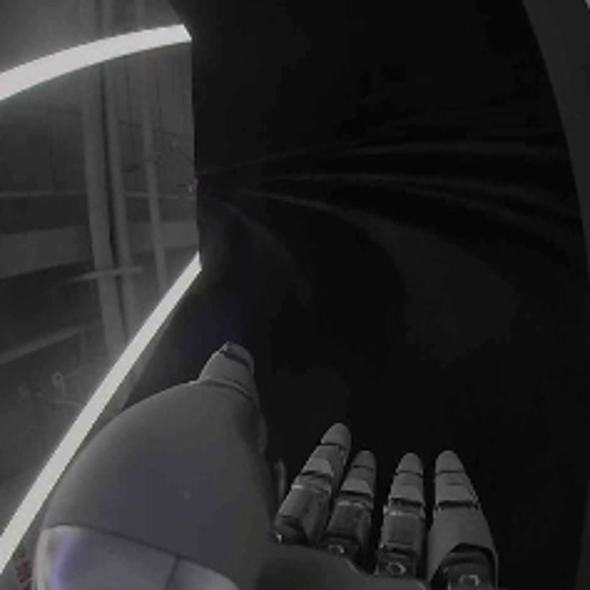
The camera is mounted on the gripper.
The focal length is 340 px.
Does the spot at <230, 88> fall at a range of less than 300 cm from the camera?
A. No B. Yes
B
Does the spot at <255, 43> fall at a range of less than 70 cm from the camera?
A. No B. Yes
A
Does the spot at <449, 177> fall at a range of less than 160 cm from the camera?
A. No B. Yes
B
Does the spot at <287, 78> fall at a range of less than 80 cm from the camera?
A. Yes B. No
B
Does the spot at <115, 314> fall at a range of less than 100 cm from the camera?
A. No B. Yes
A
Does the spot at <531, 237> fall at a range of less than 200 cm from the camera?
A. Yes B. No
A
